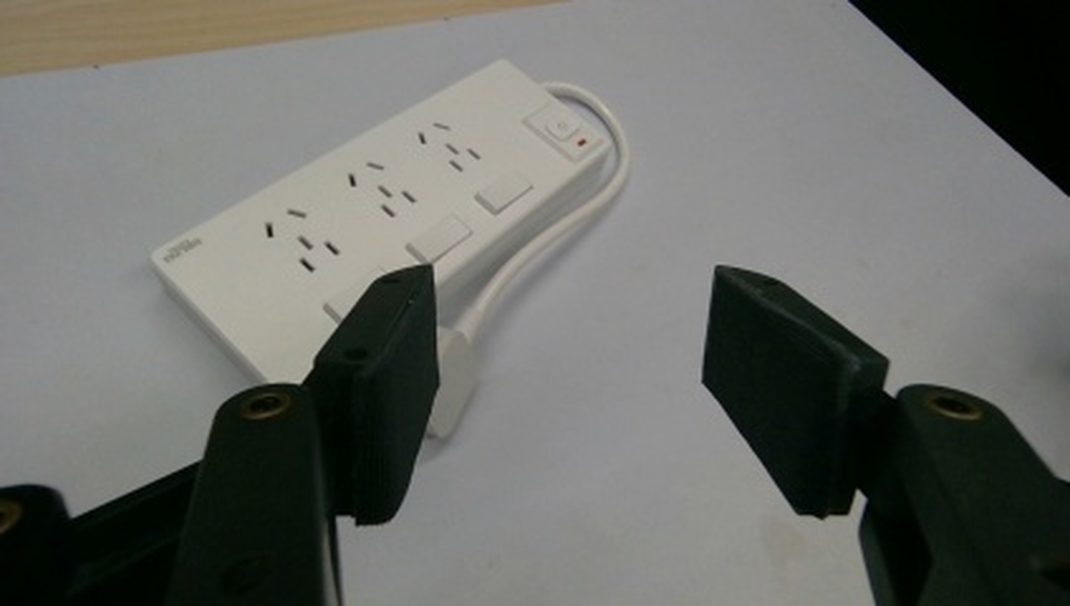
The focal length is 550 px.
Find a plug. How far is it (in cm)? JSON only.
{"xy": [452, 380], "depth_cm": 21.5}
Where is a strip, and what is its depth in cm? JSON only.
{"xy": [379, 215], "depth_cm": 24.2}
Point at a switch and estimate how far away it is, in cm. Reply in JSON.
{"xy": [551, 127], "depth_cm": 29.1}
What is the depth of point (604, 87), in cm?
35.9
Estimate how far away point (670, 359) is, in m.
0.268
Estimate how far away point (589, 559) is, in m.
0.215
